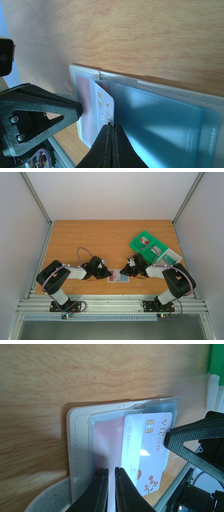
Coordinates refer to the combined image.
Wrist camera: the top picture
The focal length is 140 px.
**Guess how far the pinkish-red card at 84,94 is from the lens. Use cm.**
14.9 centimeters

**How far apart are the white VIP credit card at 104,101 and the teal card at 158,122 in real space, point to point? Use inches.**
1.8 inches

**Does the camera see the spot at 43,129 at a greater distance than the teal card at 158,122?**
Yes

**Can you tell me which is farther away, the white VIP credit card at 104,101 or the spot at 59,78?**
The spot at 59,78

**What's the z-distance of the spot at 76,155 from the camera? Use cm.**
23.6 centimeters

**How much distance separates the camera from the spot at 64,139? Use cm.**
26.6 centimeters

